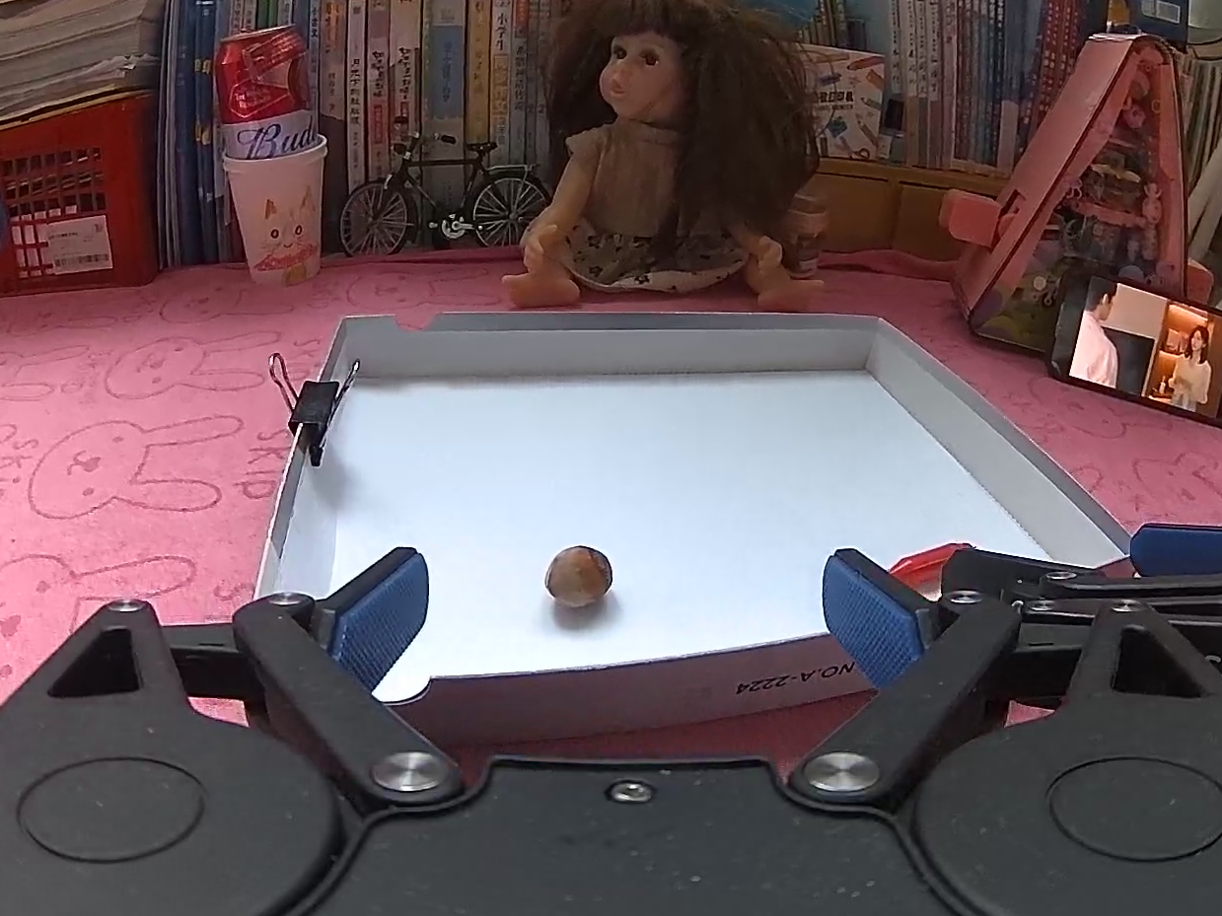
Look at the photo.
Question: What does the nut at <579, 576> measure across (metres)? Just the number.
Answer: 0.021

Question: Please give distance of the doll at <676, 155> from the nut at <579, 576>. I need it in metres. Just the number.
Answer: 0.338

